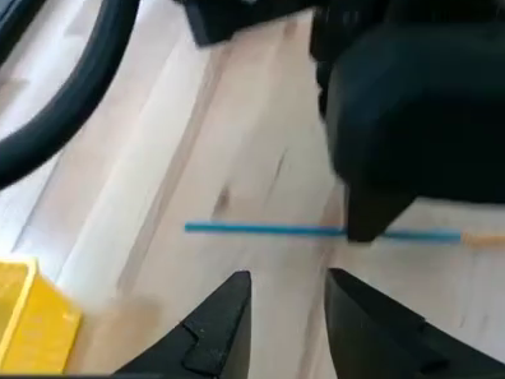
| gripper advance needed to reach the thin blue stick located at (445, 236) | 91 millimeters |
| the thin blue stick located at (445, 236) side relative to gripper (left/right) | right |
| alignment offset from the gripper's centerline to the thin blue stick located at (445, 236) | 86 millimeters right, 24 millimeters down |
